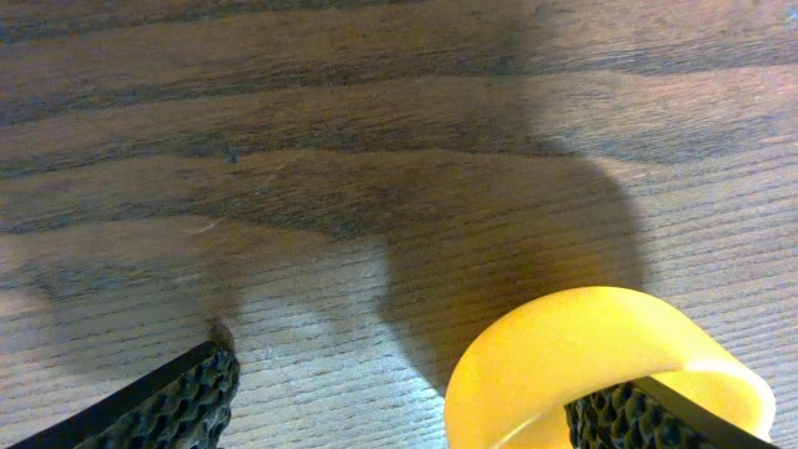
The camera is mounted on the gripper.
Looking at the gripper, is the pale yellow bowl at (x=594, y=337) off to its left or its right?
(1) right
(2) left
1

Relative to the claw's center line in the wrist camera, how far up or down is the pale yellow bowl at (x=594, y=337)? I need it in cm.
2.0 centimeters up

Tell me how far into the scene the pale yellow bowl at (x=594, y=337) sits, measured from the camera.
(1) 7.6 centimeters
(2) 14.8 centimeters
1

